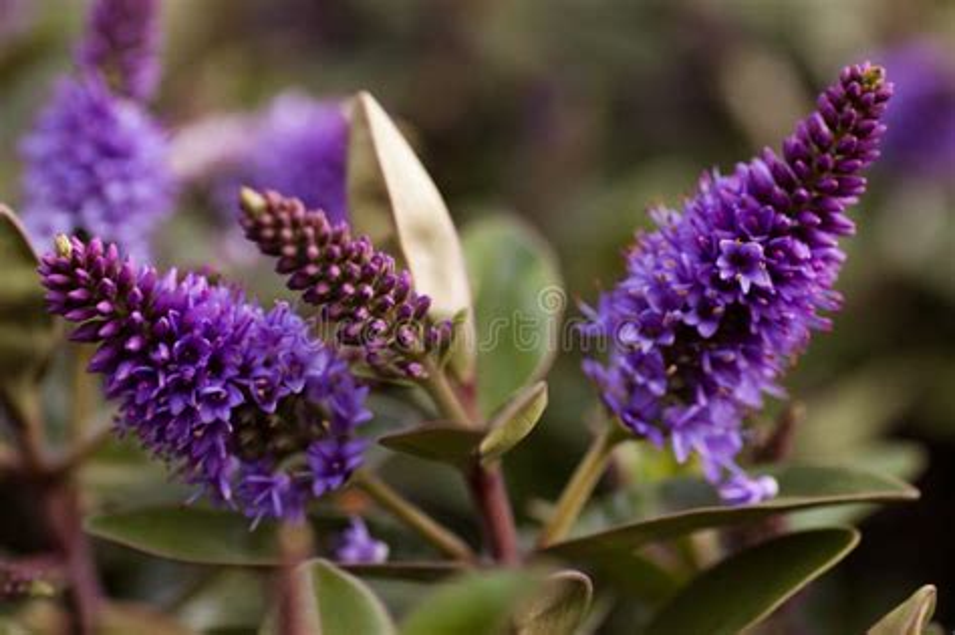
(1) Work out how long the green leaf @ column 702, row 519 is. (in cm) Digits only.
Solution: 6.4
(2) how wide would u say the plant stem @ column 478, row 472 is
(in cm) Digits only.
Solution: 0.6
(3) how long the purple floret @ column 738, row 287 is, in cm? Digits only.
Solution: 6.9
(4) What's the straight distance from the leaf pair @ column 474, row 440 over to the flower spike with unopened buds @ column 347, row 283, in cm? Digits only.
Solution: 3.5
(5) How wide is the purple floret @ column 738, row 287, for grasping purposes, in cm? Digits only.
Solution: 3.1
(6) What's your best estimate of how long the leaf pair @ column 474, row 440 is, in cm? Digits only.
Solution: 2.6
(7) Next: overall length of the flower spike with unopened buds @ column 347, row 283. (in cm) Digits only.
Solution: 3.8
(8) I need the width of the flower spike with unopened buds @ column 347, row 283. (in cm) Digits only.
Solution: 1.3
